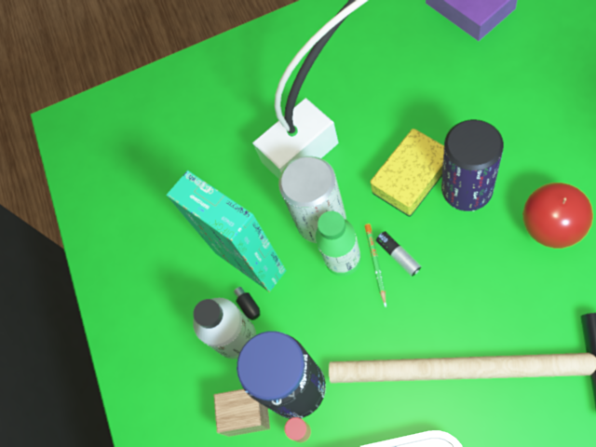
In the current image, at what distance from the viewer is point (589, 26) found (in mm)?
901

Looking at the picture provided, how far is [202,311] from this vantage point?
27.92 inches

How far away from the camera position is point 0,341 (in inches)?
38.89

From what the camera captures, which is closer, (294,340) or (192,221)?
(294,340)

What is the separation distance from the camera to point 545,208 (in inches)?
29.08

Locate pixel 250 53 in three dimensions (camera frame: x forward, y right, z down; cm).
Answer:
(98.4, -7.2, -25.5)

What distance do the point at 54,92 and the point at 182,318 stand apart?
47.15 inches

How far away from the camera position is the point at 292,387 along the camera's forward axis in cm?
62.9

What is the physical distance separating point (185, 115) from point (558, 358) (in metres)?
0.60

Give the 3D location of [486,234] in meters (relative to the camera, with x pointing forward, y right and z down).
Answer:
(0.810, 0.237, 0.013)

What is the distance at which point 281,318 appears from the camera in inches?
32.05

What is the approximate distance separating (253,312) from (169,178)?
24.4 cm

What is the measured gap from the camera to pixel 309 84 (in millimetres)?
944

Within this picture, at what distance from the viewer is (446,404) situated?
74.0cm

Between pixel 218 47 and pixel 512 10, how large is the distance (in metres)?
0.44

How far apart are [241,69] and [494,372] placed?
560 millimetres

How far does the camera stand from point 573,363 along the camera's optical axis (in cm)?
70.9

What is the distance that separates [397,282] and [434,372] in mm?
124

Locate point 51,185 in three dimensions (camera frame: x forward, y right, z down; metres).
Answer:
(0.952, -0.353, -0.054)
